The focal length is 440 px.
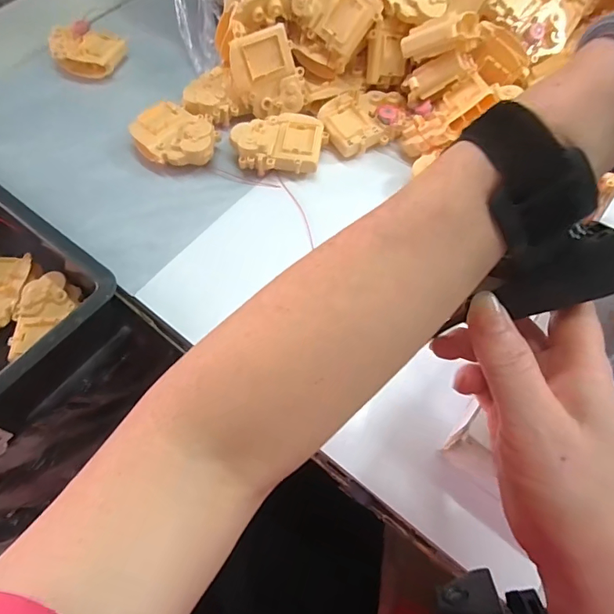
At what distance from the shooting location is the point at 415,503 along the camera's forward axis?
0.34 meters

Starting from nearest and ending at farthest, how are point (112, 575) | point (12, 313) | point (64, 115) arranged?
1. point (112, 575)
2. point (12, 313)
3. point (64, 115)

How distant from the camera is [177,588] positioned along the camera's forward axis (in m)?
0.15

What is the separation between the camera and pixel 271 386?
164 millimetres

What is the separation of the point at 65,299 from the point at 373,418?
0.33 metres

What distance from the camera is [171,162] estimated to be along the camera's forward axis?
1.549 ft

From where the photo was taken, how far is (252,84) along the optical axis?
47.9 centimetres

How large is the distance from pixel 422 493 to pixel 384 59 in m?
0.44

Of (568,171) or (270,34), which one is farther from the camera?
(270,34)

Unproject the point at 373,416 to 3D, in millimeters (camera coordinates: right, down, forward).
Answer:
(54, 88, 360)

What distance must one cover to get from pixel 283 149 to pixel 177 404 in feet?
1.19

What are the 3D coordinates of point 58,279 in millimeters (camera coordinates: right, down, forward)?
(-263, -29, 462)

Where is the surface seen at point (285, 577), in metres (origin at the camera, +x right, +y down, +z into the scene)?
(-0.022, 0.277, 0.455)

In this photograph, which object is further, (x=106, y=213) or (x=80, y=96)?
(x=80, y=96)

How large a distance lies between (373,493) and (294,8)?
491mm

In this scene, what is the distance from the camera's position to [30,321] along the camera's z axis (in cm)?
43.7

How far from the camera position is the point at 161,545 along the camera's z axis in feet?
0.47

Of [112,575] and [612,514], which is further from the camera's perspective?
[612,514]

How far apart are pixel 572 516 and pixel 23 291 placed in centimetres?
48.8

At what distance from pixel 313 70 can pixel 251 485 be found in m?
0.50

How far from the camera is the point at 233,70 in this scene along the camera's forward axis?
47.2cm

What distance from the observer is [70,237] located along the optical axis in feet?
1.41

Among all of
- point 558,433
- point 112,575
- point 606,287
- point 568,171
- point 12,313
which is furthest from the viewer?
point 12,313
